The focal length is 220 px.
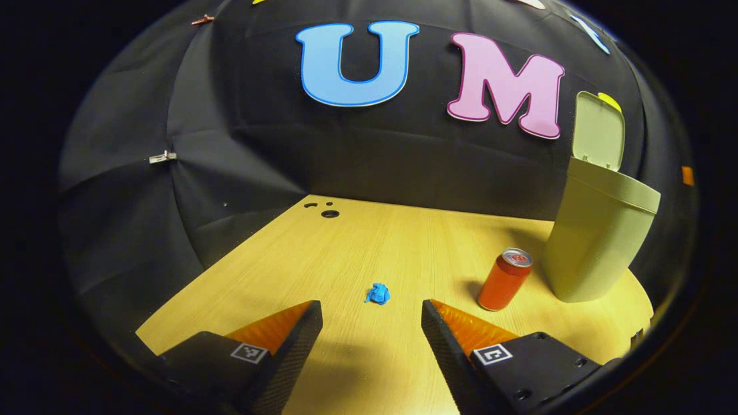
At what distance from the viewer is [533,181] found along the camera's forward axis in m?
0.522

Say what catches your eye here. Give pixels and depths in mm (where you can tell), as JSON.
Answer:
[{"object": "pop can", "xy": [505, 279], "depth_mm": 254}, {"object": "crumpled paper", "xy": [378, 293], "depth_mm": 312}, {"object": "bench", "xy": [341, 250], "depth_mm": 439}, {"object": "garbage bin", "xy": [598, 236]}]

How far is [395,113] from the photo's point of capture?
511mm

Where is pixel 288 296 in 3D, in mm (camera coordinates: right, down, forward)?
(-129, 160, 297)

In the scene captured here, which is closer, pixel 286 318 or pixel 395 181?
pixel 286 318

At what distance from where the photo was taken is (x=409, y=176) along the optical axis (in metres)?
0.612

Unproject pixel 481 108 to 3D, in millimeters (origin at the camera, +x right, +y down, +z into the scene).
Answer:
(293, -293, 446)

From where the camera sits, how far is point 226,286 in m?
0.289

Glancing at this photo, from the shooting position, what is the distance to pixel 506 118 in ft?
1.442

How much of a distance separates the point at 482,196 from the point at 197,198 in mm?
924

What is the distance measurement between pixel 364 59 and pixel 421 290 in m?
0.616

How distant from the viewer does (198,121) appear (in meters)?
0.481

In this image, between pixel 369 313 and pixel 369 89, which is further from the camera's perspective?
pixel 369 89

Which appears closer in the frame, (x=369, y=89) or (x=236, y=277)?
(x=236, y=277)

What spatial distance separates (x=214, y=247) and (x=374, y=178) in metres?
0.628

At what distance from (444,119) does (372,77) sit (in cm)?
22.5

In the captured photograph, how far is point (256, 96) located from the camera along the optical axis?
1.706ft

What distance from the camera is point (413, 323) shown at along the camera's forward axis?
0.262m
